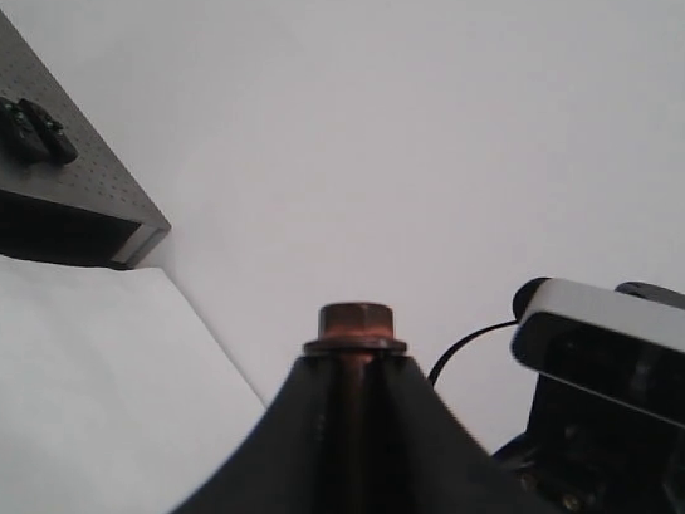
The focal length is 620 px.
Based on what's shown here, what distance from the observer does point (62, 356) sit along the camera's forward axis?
1.881 ft

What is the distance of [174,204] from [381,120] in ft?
1.038

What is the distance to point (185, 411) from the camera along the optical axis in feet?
2.168

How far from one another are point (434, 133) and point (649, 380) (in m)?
0.600

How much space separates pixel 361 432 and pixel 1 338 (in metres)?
0.516

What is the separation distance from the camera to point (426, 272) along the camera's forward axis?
74.1cm

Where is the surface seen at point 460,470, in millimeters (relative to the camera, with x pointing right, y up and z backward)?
(15, -26, -78)

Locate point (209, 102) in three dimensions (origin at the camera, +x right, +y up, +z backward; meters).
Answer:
(-0.184, 0.214, -0.852)

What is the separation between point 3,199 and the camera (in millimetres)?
610

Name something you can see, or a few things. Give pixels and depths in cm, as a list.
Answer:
- bolt (356, 323): 11.2 cm

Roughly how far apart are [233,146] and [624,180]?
48.6 cm

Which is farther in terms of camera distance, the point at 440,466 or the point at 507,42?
the point at 507,42

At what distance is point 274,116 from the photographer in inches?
32.09

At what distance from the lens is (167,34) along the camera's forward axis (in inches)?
34.59

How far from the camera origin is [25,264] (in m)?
0.632

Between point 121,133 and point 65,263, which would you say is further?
point 121,133

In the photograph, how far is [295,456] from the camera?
8.2 centimetres

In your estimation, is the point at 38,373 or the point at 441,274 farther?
the point at 441,274
